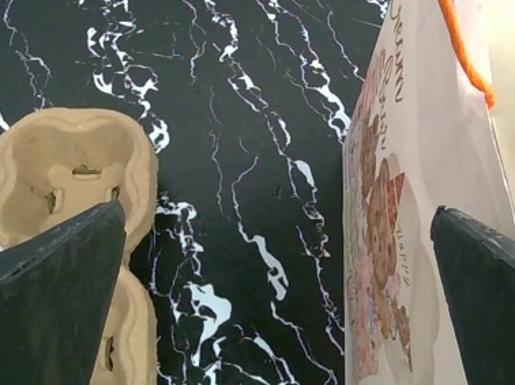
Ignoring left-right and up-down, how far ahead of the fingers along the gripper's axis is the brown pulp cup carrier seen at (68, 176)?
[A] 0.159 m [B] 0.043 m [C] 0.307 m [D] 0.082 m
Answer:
A
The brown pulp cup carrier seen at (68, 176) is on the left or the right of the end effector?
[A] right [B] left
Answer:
B
